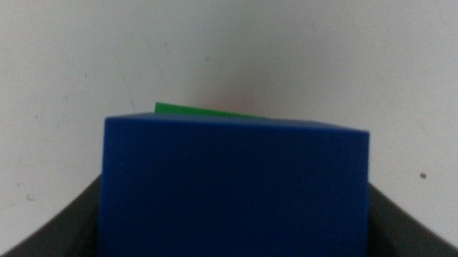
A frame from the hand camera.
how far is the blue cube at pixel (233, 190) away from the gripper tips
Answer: 0.030 metres.
